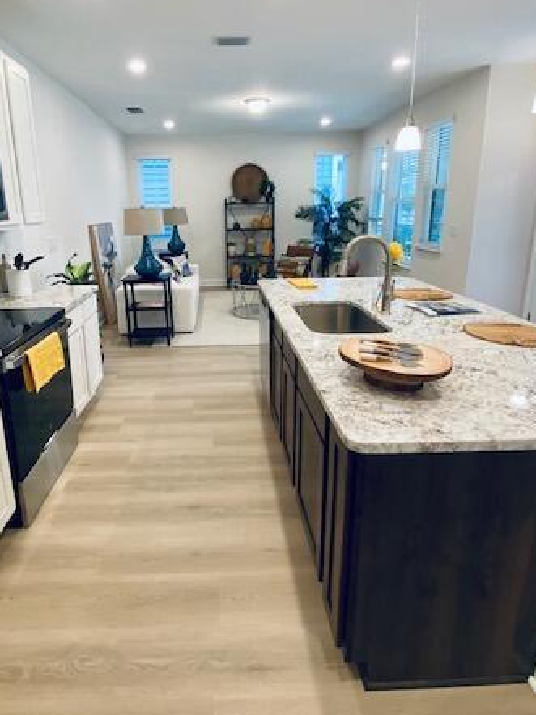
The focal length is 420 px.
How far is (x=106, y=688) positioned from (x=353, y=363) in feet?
4.35

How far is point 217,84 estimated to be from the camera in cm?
437

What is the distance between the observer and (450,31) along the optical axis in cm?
323

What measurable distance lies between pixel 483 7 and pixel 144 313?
397cm

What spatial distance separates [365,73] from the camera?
4.23 meters

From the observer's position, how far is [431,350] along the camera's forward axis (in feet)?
5.19

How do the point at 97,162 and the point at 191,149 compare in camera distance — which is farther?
the point at 191,149

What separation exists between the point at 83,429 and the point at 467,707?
7.97 ft

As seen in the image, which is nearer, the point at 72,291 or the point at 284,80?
the point at 72,291

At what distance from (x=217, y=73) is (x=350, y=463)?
14.0ft

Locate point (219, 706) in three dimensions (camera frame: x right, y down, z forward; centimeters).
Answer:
(-16, 106, 143)

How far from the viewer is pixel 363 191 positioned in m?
7.71

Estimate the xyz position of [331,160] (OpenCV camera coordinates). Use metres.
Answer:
(1.15, -3.73, 7.76)

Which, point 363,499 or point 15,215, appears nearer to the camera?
point 363,499

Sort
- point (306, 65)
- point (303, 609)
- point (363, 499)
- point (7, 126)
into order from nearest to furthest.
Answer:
point (363, 499), point (303, 609), point (7, 126), point (306, 65)

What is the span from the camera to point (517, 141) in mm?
4315

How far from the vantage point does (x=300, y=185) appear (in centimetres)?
773

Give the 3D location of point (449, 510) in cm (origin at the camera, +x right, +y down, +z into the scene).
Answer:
(49, 41, 129)

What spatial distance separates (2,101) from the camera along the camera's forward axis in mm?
2263

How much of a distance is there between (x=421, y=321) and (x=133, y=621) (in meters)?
1.83

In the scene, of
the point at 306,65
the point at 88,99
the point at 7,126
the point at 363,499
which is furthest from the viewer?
the point at 88,99

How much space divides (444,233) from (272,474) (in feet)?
12.7

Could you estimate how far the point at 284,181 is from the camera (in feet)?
25.1
